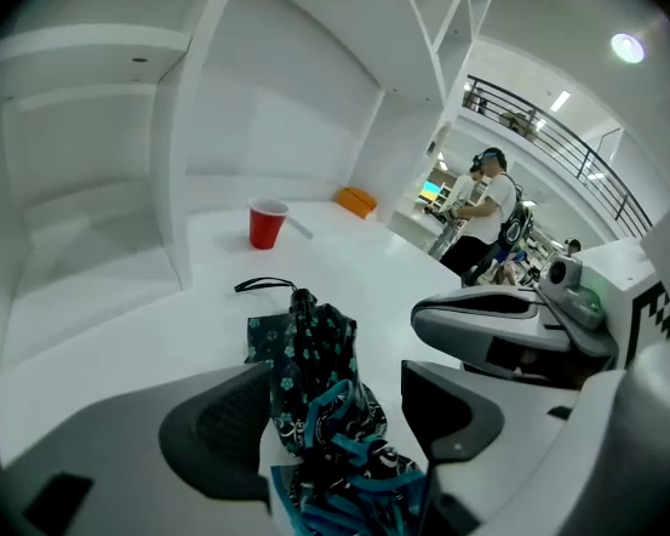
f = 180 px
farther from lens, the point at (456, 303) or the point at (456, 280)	The point at (456, 280).
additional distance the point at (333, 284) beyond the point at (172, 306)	14.9 cm.
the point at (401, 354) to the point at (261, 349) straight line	20.5 cm.
